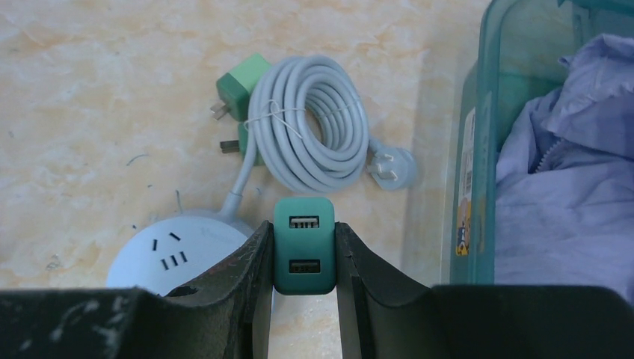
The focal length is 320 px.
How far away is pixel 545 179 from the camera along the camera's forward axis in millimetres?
253

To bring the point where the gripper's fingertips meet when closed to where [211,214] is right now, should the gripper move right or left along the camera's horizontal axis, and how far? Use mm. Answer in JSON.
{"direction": "left", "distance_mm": 68}

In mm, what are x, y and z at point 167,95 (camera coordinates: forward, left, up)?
(293, 137, 79)

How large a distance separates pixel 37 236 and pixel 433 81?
1.238 ft

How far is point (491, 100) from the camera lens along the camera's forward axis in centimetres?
23.1

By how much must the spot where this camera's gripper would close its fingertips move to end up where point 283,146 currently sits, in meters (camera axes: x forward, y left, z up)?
(0.066, 0.018, 0.044)

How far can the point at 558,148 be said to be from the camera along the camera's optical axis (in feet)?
0.886

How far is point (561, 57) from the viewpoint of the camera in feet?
1.046

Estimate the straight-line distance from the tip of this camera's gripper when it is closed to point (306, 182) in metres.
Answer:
0.083

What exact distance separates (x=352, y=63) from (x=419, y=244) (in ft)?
0.616

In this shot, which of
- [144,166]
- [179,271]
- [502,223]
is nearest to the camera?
[179,271]

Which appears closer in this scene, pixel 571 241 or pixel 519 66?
pixel 571 241

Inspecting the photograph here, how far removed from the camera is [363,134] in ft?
0.865

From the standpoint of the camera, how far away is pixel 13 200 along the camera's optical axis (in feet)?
0.834

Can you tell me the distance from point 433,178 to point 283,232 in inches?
8.31

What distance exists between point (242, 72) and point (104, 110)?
13.2cm

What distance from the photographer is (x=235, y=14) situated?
325mm

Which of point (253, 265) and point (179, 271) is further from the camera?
point (179, 271)

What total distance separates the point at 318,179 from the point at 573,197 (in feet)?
0.633

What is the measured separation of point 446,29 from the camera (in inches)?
13.84

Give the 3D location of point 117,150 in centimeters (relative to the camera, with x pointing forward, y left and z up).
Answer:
(27.5, 17.1, 2.6)

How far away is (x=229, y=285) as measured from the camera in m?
0.076

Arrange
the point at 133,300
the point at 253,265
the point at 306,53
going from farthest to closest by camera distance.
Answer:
the point at 306,53 → the point at 253,265 → the point at 133,300

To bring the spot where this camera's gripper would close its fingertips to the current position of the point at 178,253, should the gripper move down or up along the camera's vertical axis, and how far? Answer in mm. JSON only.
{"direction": "down", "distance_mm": 26}

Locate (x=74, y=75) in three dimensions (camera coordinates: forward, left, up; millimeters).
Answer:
(288, 219, 95)

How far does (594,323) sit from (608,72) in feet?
1.095
